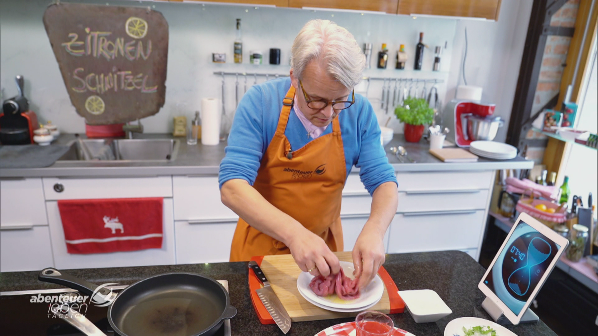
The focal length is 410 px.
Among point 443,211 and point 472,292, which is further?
point 443,211

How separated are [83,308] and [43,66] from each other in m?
2.09

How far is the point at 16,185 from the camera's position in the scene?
204cm

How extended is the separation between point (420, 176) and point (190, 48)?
1662 millimetres

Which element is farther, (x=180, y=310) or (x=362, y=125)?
(x=362, y=125)

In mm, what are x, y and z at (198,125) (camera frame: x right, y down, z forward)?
(-654, -275, 2670)

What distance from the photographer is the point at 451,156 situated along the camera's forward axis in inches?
97.5

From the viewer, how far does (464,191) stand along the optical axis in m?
2.56

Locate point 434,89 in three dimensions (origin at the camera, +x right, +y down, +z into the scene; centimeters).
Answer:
(99, -58, 300)

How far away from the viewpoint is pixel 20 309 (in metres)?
0.97

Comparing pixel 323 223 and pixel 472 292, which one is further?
pixel 323 223

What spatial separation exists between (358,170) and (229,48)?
1166 mm

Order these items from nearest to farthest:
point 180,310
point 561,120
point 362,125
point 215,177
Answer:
point 180,310
point 362,125
point 215,177
point 561,120

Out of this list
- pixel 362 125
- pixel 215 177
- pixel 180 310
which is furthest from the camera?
pixel 215 177

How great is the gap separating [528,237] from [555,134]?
2.01 meters

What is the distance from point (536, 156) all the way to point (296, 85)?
2.54m

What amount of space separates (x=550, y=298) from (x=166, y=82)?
271cm

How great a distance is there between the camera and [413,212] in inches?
100

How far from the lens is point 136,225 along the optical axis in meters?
2.19

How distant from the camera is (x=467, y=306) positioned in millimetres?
1084

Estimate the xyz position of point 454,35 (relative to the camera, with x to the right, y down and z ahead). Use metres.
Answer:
(1.10, -0.94, 2.90)

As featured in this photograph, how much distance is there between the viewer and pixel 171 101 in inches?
108

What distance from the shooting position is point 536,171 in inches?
118
